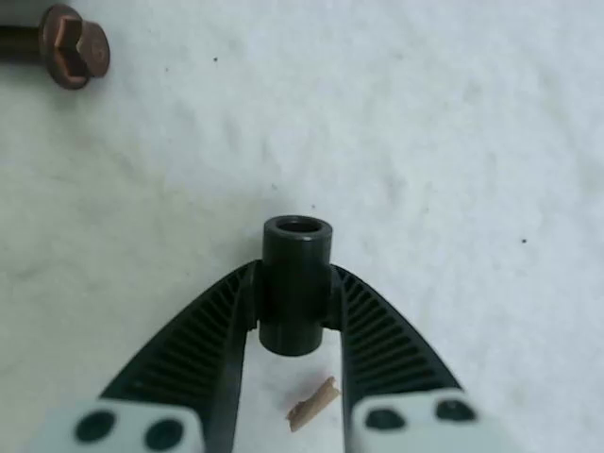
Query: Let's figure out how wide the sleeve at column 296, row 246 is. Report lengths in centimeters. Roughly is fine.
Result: Roughly 2 centimeters
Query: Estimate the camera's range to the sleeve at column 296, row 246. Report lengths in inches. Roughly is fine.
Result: Roughly 4 inches
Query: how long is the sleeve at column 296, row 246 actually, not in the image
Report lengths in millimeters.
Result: Roughly 40 millimeters
